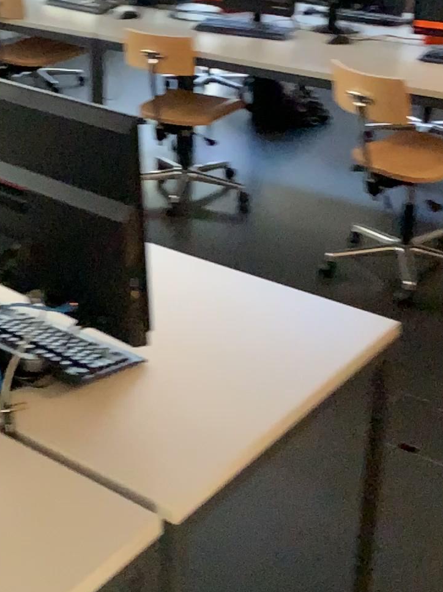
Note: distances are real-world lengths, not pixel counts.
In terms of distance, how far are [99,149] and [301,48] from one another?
2735 millimetres

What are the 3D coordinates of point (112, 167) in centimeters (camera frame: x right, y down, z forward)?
(-16, -19, 146)

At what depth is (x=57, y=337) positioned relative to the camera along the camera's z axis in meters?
1.62

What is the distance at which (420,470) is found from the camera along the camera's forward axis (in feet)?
8.86

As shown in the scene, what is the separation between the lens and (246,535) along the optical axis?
2404 mm

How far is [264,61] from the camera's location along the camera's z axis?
403 cm

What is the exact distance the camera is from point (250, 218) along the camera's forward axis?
4231 mm

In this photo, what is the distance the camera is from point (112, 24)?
4.38 meters

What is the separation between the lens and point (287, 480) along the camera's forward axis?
104 inches

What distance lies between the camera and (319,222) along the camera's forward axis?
13.8ft

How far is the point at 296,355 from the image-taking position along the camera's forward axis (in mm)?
1756

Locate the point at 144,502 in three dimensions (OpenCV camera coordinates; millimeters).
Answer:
(-106, 282, 1370)

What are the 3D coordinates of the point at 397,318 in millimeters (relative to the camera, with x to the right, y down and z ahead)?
(621, 79, 3520)
